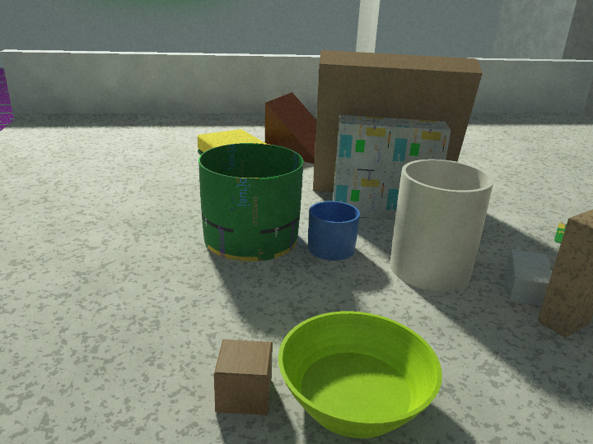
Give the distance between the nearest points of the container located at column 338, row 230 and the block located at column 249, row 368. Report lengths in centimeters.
16.8 centimetres
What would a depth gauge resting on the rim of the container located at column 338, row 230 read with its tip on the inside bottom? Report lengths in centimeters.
3.8 centimetres
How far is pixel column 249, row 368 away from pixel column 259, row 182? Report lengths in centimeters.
18.7 centimetres
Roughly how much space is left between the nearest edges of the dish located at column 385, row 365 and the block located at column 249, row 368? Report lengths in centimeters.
0.5 centimetres
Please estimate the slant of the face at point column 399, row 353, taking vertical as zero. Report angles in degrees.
30°
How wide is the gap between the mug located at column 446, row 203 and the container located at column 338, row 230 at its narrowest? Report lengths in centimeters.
3.4 centimetres
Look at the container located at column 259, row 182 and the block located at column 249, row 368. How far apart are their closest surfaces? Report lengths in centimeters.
15.2 centimetres
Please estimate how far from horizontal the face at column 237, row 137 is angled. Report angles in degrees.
0°
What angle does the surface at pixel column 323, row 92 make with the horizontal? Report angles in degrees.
73°
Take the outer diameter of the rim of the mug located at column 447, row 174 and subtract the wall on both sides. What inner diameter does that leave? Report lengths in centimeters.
7.1 centimetres
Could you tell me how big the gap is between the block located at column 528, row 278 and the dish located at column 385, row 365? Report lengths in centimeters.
13.8 centimetres
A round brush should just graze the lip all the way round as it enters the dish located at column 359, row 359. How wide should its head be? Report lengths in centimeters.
9.7 centimetres
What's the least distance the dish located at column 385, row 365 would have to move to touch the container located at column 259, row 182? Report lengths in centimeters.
13.3 centimetres
